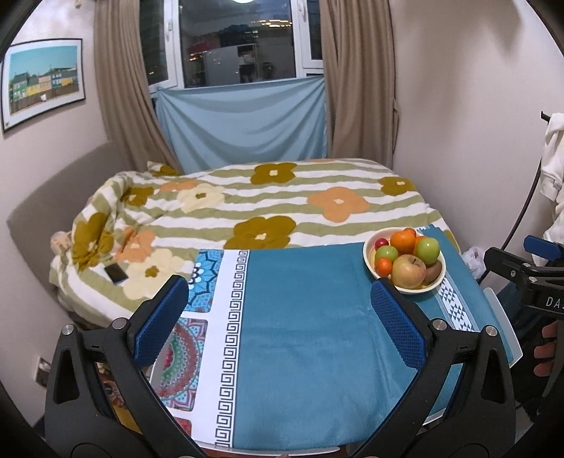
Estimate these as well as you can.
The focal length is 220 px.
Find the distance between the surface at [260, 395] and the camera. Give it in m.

About 0.24 metres.

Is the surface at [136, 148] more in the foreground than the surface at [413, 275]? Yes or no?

No.

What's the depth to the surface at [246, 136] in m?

About 1.59 metres.

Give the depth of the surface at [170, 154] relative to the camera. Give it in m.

About 1.54 metres.

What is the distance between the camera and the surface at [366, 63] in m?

About 1.18 metres.

